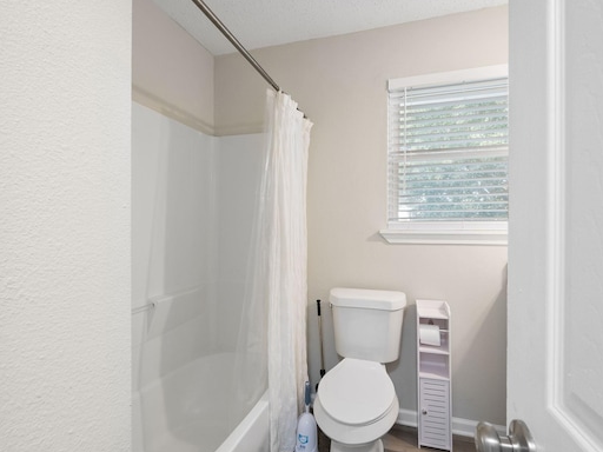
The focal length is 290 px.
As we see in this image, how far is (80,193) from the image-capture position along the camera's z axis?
0.53m

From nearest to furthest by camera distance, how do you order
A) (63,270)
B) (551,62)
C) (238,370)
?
(551,62)
(63,270)
(238,370)

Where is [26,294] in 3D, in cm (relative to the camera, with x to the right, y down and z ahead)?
(-40, 10, 46)

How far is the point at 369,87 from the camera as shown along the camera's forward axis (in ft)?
5.80

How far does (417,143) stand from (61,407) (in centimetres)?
180

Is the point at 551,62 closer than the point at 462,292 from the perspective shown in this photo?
Yes

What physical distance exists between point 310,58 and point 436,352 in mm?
1909

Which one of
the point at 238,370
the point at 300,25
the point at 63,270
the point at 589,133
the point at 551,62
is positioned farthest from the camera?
the point at 300,25

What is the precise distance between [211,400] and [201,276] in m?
0.72

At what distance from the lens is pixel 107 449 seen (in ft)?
1.88

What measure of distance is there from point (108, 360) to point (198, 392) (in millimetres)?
1336

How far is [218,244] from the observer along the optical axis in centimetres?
203

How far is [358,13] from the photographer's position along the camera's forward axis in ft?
5.36

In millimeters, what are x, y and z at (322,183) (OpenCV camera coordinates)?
(141, -278, 1876)

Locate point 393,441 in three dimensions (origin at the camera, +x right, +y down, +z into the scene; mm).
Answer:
(508, 1171, 1560)

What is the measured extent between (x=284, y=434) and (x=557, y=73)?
5.76 ft

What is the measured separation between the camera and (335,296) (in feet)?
5.41

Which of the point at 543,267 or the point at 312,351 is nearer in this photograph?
the point at 543,267

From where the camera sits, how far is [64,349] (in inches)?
19.8

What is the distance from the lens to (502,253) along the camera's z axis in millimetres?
1529

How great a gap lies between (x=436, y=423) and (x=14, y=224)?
1839 mm

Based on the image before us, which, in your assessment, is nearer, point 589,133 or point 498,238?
point 589,133

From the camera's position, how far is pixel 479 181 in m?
1.58
